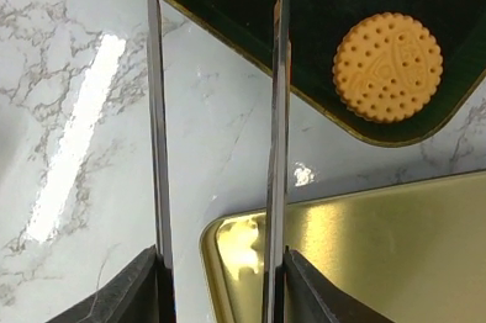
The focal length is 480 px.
- If the picture stays fixed, which way must the frame move to put the orange cookie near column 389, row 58 in the centre, right or left?
- right
- The orange cookie lands on which side, left or right, if the image is flipped side-to-side?
- left
